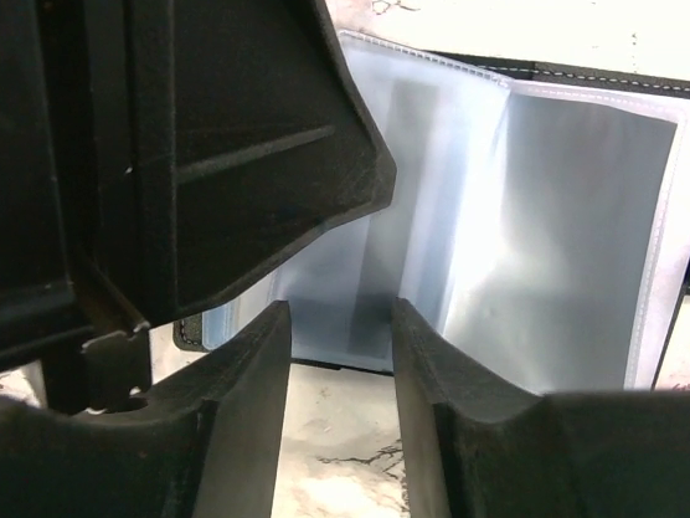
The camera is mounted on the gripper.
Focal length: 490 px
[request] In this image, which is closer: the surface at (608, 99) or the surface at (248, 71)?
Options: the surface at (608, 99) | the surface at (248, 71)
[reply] the surface at (248, 71)
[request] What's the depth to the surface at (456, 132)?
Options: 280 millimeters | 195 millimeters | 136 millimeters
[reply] 136 millimeters
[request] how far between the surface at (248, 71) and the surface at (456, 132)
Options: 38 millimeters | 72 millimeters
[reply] 72 millimeters
